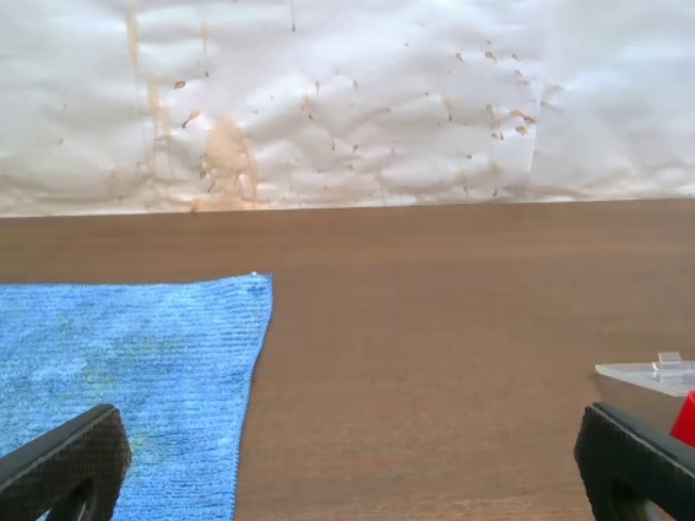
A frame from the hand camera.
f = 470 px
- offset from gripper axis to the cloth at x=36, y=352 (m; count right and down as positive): (-0.257, 0.157)
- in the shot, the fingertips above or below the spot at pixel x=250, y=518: above
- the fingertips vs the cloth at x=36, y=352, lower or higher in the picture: lower
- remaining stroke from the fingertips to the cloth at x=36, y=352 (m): 0.214
